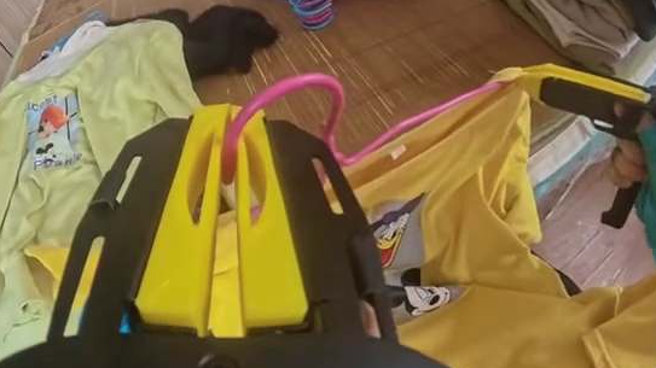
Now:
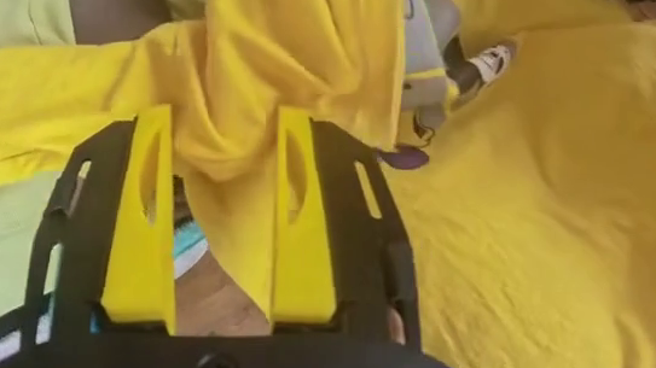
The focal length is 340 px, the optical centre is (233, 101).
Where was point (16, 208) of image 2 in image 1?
hidden
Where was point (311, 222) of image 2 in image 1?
moved
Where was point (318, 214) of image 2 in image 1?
moved
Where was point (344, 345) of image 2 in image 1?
on the gripper
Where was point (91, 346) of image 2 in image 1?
on the gripper
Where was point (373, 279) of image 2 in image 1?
on the gripper
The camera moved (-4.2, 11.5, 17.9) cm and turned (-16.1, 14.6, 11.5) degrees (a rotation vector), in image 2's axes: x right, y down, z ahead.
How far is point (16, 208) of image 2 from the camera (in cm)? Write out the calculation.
Match in image 1: hidden, so can't triangulate
Depth by eye ≈ 21.1 cm
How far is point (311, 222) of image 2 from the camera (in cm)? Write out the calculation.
Match in image 1: it moved, so can't triangulate
Depth by eye ≈ 7.8 cm
